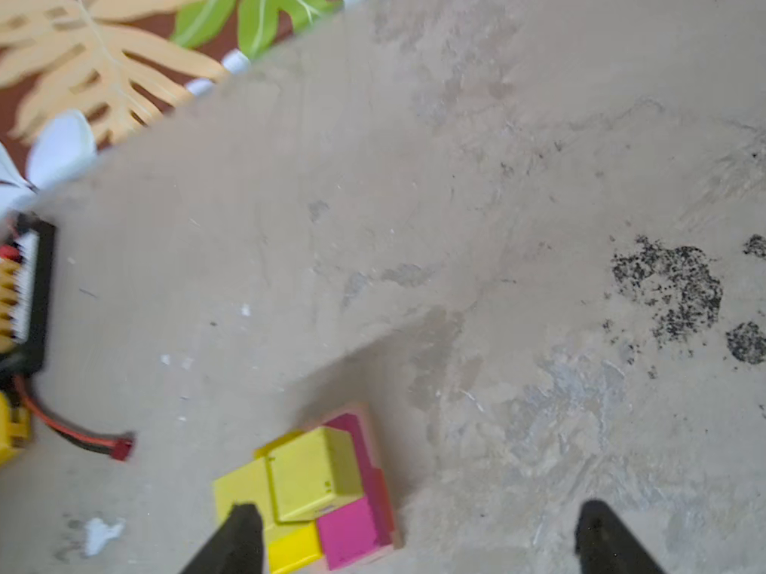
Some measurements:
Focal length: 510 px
Swinging the camera left or right would put the dark stain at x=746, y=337 farther from the centre of view. Which is it? Answer: left
Which way should the camera turn, left or right, for the dark stain to leave the frame before whatever is at the centre of the current view does? Answer: left
